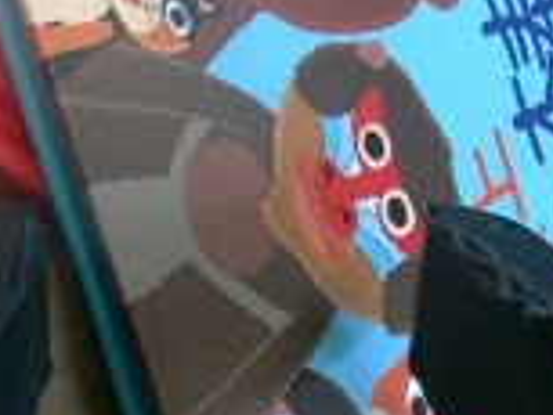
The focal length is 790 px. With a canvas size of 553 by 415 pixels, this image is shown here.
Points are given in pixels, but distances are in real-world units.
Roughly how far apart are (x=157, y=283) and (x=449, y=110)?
6.7 centimetres

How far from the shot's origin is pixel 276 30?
4.15 inches

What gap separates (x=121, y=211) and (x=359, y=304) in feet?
0.123

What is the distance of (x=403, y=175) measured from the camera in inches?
4.69

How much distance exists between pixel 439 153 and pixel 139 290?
62 millimetres

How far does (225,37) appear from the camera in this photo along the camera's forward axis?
9.9 centimetres

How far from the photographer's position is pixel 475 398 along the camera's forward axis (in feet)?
0.284

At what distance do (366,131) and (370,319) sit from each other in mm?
28

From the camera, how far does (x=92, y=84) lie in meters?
0.085

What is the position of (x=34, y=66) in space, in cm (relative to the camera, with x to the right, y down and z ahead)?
(-2.7, -1.6, 8.5)

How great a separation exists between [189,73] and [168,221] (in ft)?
0.061

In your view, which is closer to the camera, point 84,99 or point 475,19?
point 84,99

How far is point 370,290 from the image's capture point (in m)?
0.108

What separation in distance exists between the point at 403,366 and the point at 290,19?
0.049 m

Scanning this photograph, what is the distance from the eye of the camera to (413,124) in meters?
0.126

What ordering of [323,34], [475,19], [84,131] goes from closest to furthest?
[84,131] < [323,34] < [475,19]

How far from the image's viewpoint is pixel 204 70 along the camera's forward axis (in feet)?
0.314

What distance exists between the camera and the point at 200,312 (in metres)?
0.089

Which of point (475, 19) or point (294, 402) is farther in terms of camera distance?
point (475, 19)

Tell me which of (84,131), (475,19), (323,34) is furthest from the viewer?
(475,19)

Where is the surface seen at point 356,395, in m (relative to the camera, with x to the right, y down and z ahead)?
(0.010, 0.024, 0.103)

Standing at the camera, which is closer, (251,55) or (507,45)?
(251,55)

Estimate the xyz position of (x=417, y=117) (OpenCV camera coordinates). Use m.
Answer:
(0.021, -0.014, 0.127)
